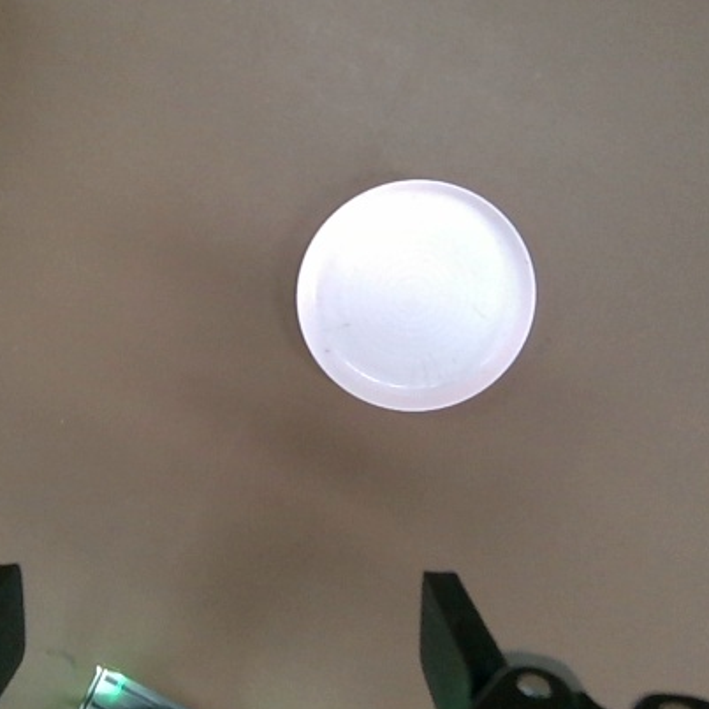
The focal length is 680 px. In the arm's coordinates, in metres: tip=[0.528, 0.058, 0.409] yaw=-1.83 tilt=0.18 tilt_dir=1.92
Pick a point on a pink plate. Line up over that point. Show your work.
Pink plate: pixel (416, 292)
Spot straight below the gripper: (330, 302)
Offset right in the image ≈ 0.069 m
Offset up in the image ≈ 0.009 m
Image right, in the arm's axes = (cos(yaw), sin(yaw)) = (cos(-1.83), sin(-1.83)) = (-0.256, -0.967)
Image up, in the arm's axes = (-sin(yaw), cos(yaw)) = (0.967, -0.256)
Move = offset right × image right + offset up × image up = 0.069 × (-0.256, -0.967) + 0.009 × (0.967, -0.256) = (-0.009, -0.069) m
Goal = tip + move = (0.528, 0.058) + (-0.009, -0.069) = (0.519, -0.011) m
Length of the move = √((-0.009)² + (-0.069)²) = 0.070 m
Lined up before moving (within 0.02 m)? 0.070 ≥ 0.02, so no
